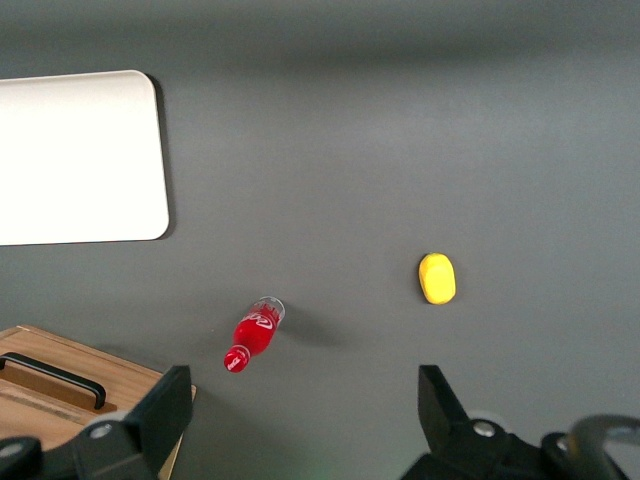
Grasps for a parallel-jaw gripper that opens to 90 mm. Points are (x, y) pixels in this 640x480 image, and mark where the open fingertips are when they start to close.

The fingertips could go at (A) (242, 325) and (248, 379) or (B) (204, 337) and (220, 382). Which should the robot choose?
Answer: A

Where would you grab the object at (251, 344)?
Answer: [[227, 338], [260, 358]]

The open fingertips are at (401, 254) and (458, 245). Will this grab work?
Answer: No

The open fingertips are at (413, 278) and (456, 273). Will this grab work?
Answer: Yes

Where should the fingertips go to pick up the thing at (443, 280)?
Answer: [[412, 279], [457, 273]]

